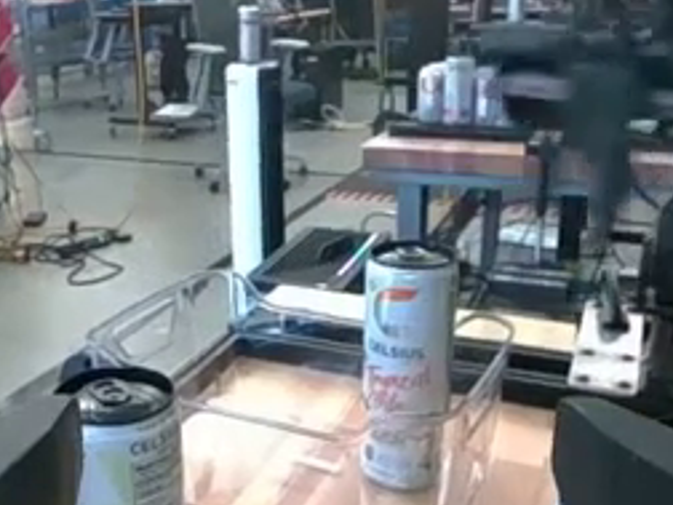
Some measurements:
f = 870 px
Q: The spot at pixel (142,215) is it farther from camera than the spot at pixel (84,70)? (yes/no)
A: No
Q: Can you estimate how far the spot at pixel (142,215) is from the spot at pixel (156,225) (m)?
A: 0.24 m
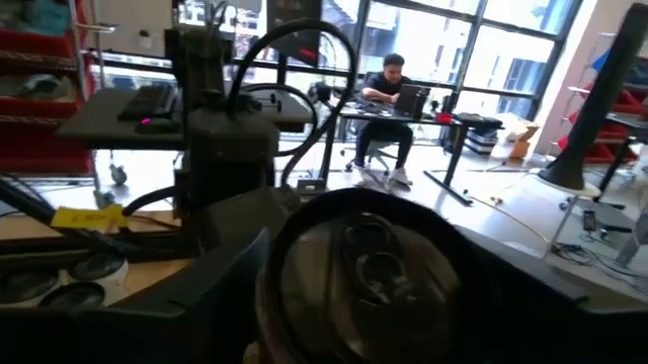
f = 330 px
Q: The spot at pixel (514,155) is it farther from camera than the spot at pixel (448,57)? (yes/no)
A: Yes
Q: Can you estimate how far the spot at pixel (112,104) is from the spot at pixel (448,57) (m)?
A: 3.65 m
